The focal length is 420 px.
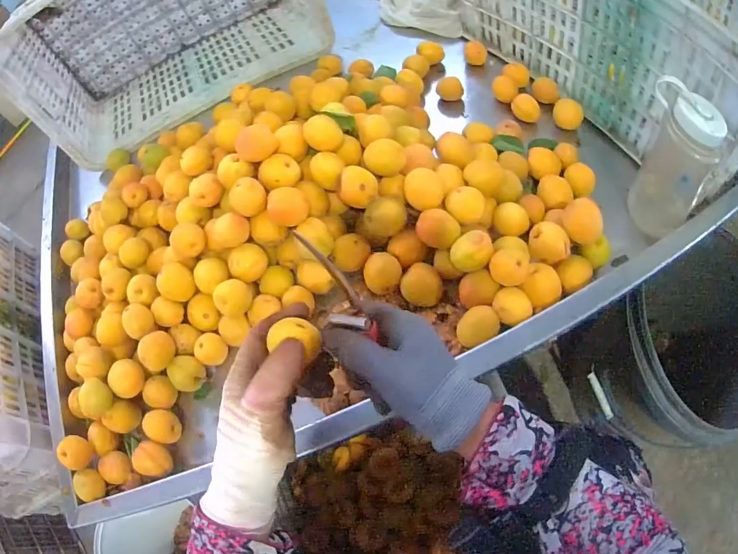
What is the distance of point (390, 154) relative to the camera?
1.453 ft

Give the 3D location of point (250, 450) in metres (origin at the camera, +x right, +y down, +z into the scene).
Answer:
(-0.077, 0.116, 0.259)

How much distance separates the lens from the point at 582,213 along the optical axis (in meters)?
0.406

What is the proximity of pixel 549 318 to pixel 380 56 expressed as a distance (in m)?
0.531

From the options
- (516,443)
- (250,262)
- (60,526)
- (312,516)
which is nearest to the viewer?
(516,443)

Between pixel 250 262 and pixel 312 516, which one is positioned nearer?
pixel 250 262

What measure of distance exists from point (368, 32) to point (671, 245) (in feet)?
2.001

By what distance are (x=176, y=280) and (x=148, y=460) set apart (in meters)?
0.210

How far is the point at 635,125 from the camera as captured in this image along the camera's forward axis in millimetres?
473

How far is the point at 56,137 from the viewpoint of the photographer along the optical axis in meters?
0.551

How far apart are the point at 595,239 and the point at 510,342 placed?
0.158 meters

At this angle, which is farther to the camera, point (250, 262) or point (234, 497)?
point (250, 262)

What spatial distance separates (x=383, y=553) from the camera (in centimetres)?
46.2

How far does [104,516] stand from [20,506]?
396 mm

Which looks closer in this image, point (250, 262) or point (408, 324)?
point (408, 324)

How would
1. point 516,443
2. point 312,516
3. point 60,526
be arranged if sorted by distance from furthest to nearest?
point 60,526 → point 312,516 → point 516,443

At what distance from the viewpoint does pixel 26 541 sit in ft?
1.797

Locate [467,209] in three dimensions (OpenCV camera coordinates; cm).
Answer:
(10.6, -7.2, 43.8)

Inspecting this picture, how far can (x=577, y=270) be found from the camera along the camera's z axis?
0.415 meters

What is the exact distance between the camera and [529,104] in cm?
53.3

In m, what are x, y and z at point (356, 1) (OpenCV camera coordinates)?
(0.004, -0.584, 0.762)

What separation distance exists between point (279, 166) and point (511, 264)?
26.3 centimetres

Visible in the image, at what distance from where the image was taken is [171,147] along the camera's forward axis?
594 mm
